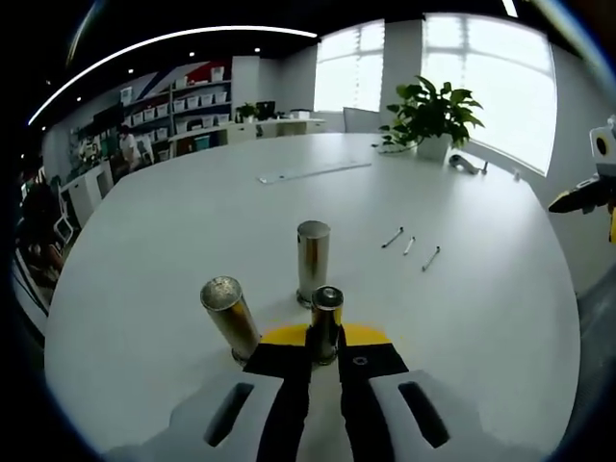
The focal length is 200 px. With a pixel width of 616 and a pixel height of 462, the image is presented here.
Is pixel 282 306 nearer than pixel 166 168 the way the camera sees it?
Yes

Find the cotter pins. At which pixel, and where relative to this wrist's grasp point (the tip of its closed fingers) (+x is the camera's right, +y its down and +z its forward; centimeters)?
(410, 244), offset (9.8, -4.8, 10.3)

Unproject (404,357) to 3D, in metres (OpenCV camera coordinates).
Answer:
(0.057, 0.083, 0.113)

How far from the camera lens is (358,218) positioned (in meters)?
0.265

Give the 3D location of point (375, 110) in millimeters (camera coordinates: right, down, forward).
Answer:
(848, -1974, 2689)

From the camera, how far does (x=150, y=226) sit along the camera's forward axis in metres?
0.227

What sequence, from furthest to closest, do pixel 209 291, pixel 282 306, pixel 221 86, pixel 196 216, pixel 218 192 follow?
pixel 221 86 → pixel 218 192 → pixel 196 216 → pixel 282 306 → pixel 209 291

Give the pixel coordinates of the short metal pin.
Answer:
(326, 311)

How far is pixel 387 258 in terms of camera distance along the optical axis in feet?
0.660

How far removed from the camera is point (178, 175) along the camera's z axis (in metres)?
0.427

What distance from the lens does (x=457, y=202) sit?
35.0cm

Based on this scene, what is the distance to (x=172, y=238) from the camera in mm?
208

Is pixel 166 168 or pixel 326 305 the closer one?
pixel 326 305

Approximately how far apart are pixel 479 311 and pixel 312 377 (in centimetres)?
15.8

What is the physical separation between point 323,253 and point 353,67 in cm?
388.5

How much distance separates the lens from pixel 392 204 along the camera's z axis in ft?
1.009

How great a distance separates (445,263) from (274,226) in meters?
0.202

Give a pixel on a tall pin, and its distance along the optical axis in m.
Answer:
(314, 257), 0.122 m

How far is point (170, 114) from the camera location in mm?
3052

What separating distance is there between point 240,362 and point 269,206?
0.216 meters
